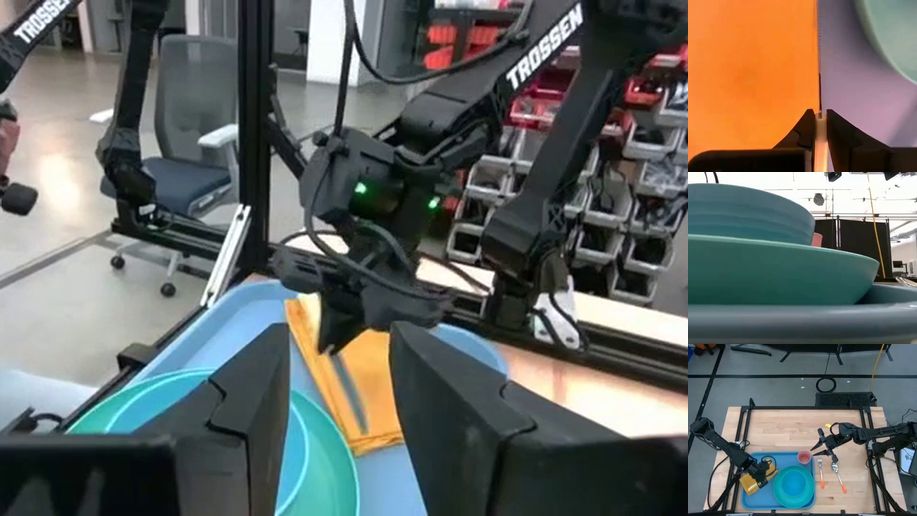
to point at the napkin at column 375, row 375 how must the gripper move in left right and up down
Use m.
Right: 0.078 m; down: 0.239 m.

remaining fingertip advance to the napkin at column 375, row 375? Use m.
0.330 m.

